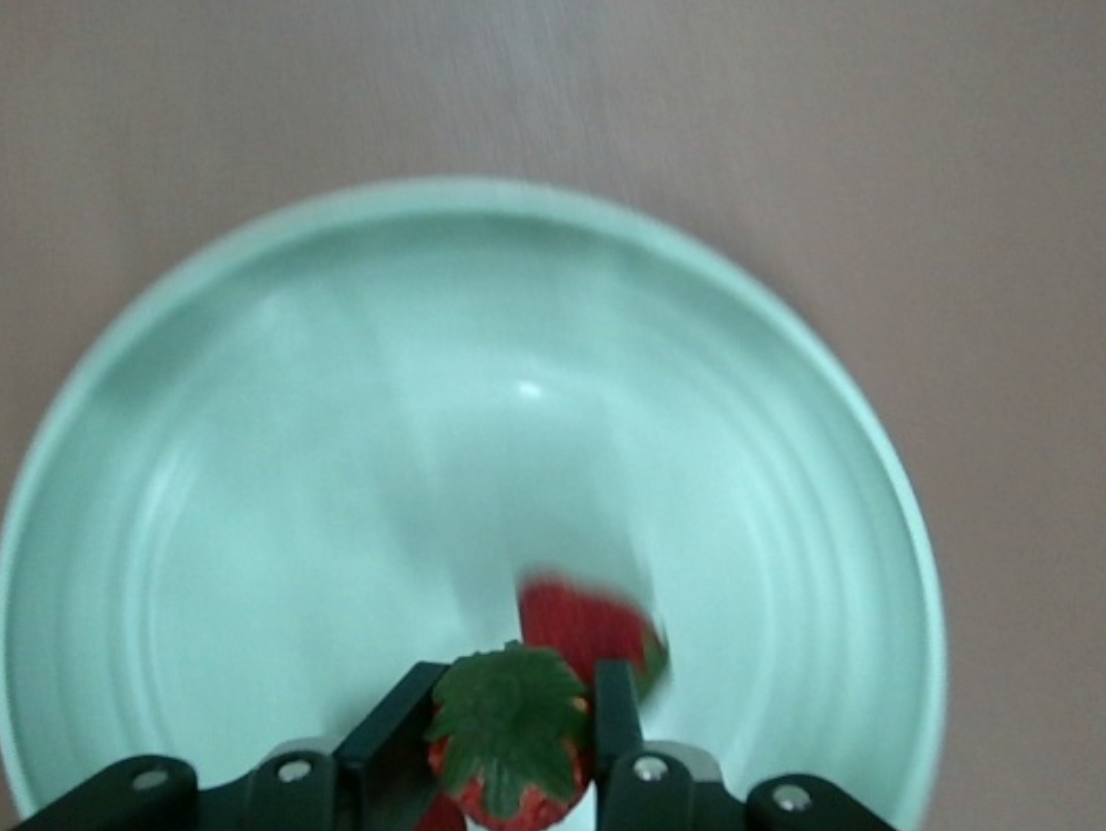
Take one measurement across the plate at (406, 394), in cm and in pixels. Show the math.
Real size ≈ 18.5 cm
Edge pixels: (16, 491), (918, 509)
Size in pixels = √((918 - 16)² + (509 - 491)²) = 902 px
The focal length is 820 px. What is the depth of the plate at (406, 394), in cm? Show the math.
Distance from the camera = focal length · real size / size in pixels = 820 · 18.5 / 902 = 16.8 cm
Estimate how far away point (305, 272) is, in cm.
16.9
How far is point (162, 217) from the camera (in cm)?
18.5
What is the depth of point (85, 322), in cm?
18.7
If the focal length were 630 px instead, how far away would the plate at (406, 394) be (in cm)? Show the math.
Distance from the camera = focal length · real size / size in pixels = 630 · 18.5 / 902 = 12.9 cm
